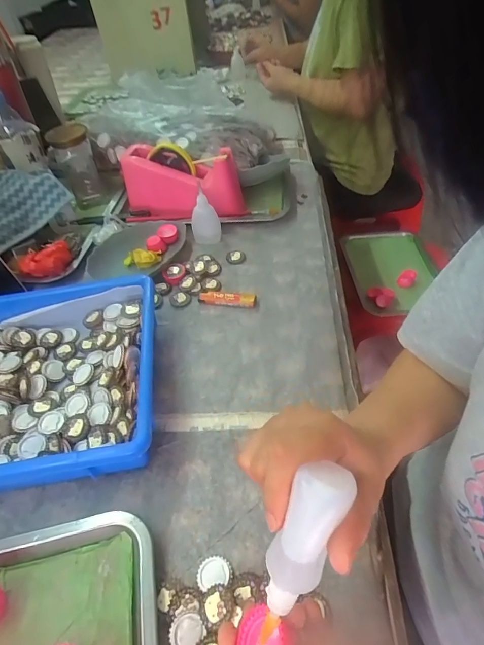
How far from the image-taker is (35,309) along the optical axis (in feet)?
1.614

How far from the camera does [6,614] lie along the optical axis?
1.015 feet

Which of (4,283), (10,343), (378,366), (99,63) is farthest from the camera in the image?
(99,63)

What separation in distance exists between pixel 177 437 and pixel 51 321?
242mm

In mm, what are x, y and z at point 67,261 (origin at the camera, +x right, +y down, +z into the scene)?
(-258, -90, 581)

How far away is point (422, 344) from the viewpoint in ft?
1.156

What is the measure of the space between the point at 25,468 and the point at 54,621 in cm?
11.9

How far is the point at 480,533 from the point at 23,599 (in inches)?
13.88

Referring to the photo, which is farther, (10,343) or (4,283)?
(4,283)

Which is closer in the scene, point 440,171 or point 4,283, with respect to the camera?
point 4,283

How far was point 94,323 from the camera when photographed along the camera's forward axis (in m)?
0.499

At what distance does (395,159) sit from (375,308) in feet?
1.708

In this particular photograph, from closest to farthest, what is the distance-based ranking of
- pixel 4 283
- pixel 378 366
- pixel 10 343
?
pixel 10 343 → pixel 4 283 → pixel 378 366

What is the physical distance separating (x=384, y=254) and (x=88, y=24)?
1379mm

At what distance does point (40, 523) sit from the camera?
35.9cm

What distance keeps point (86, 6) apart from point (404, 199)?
127.7cm

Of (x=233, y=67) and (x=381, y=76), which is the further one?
(x=233, y=67)

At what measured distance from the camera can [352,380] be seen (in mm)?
449

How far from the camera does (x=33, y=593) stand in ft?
1.047

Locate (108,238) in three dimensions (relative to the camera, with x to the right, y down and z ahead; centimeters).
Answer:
(-20.5, -13.0, 60.6)

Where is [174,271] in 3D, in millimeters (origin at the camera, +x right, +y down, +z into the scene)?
(-97, -74, 563)

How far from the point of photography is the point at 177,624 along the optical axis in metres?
0.290

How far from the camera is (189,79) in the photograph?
87.1cm
